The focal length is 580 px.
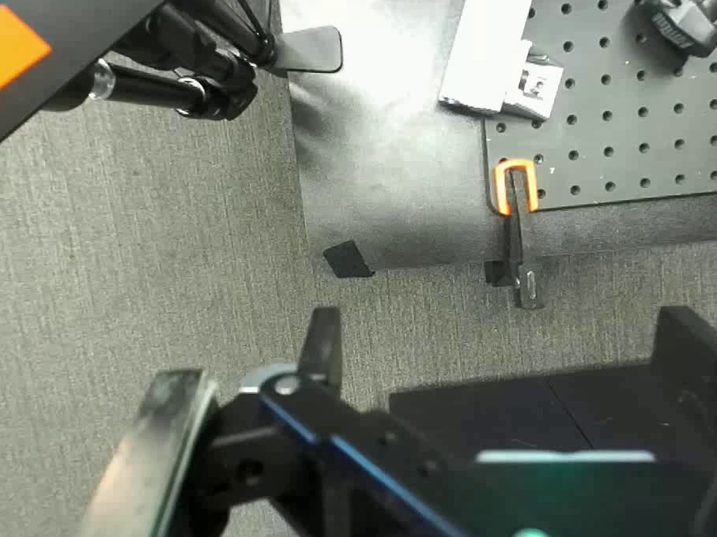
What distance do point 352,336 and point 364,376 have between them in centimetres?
9.7

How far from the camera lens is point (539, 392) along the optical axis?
3.864 ft

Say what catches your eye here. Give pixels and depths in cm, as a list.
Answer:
- dark doors (477, 423): 108.1 cm
- black perforated table (398, 182): 45.9 cm

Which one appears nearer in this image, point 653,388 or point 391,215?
point 391,215

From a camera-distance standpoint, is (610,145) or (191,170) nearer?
(610,145)

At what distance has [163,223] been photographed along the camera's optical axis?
1.294 m

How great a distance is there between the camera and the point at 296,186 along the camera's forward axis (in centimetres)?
125.4

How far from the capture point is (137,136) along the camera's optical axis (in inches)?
49.78

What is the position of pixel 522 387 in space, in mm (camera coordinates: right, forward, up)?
(353, 1220, -255)

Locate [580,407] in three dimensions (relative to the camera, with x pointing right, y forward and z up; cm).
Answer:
(42.4, 107.7, -26.6)

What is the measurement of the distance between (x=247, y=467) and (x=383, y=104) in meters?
0.379

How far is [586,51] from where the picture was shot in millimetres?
421

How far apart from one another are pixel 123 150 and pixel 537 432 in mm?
1013

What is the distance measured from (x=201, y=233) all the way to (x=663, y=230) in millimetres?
1025

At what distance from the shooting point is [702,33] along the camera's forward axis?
37.5cm

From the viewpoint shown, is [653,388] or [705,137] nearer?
[705,137]

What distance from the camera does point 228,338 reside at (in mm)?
1326

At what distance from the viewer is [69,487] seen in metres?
1.424
